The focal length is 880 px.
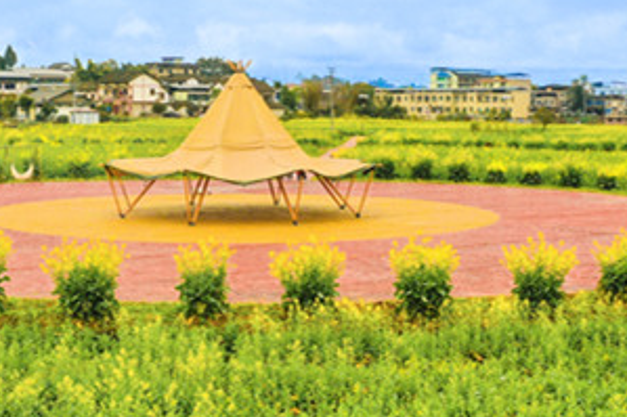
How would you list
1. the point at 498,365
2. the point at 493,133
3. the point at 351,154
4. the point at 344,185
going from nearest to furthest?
the point at 498,365
the point at 344,185
the point at 351,154
the point at 493,133

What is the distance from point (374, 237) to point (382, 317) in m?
5.98

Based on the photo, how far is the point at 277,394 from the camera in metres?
6.90

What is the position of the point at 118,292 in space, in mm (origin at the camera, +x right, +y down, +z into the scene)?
(-2439, 1048, 10955)

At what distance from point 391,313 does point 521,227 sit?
25.7 ft

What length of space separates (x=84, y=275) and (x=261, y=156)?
818cm

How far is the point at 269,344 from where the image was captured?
819 cm

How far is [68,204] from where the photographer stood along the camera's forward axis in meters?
20.0

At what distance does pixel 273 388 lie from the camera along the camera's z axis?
22.7ft

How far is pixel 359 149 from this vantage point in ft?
107

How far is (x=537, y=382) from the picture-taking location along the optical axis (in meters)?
7.22

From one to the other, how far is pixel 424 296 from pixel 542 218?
9.55 metres

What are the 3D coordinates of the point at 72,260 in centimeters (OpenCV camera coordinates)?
(-255, 56, 922)

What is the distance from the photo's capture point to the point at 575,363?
7.92m

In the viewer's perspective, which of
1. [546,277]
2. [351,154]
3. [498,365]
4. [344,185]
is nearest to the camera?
[498,365]

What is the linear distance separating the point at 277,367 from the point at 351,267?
5.43 m

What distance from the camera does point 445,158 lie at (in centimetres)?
2825

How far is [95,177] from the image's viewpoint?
90.3 feet

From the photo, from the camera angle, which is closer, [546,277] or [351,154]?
[546,277]

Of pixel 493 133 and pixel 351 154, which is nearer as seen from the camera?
pixel 351 154

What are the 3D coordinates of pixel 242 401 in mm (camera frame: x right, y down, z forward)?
(-533, 1423, 6596)

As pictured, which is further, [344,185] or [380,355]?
[344,185]

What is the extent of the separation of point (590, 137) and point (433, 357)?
35.7 metres
